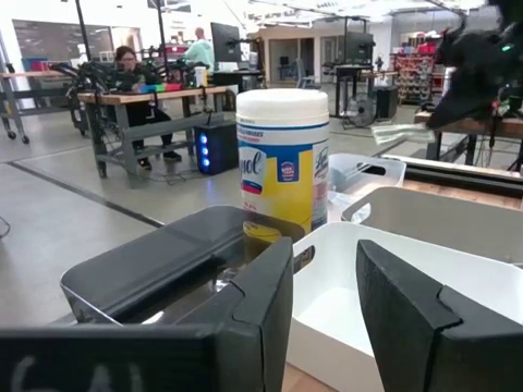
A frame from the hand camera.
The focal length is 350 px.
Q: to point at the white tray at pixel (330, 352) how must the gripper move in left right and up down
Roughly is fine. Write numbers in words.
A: Right: fourteen millimetres; down: one hundred forty-two millimetres.
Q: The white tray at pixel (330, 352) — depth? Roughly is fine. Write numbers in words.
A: Two hundred sixty-three millimetres.
